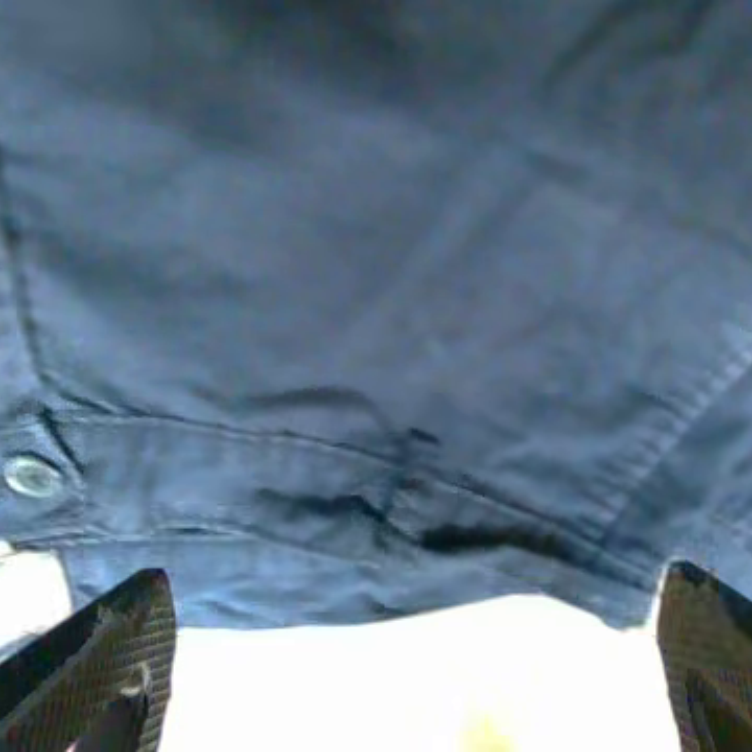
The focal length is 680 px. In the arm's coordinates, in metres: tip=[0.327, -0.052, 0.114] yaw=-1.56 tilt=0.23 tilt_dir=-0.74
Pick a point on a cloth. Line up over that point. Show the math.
Cloth: pixel (364, 310)
Spot straight below the gripper: (352, 381)
Offset right in the picture ≈ 0.004 m
Offset up in the picture ≈ 0.023 m
Picture right, in the arm's axes = (cos(yaw), sin(yaw)) = (cos(-1.56), sin(-1.56)) = (0.011, -1.000)
Picture up, in the arm's axes = (-sin(yaw), cos(yaw)) = (1.000, 0.011)
Move = offset right × picture right + offset up × picture up = 0.004 × (0.011, -1.000) + 0.023 × (1.000, 0.011) = (0.023, -0.004) m
New position = tip + move = (0.327, -0.052) + (0.023, -0.004) = (0.350, -0.056) m
Distance to move = √(0.023² + (-0.004)²) = 0.023 m
Already lined up (within 0.02 m)? 0.023 ≥ 0.02, so no
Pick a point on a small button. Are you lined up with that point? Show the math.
Small button: pixel (34, 479)
Spot straight below the gripper: (352, 381)
Offset right in the picture ≈ -0.099 m
Offset up in the picture ≈ -0.028 m
Picture right, in the arm's axes = (cos(yaw), sin(yaw)) = (cos(-1.56), sin(-1.56)) = (0.011, -1.000)
Picture up, in the arm's axes = (-sin(yaw), cos(yaw)) = (1.000, 0.011)
Move = offset right × picture right + offset up × picture up = -0.099 × (0.011, -1.000) + (-0.028) × (1.000, 0.011) = (-0.029, 0.099) m
New position = tip + move = (0.327, -0.052) + (-0.029, 0.099) = (0.298, 0.047) m
Distance to move = √((-0.029)² + 0.099²) = 0.103 m
Lined up (within 0.02 m)? 0.103 ≥ 0.02, so no
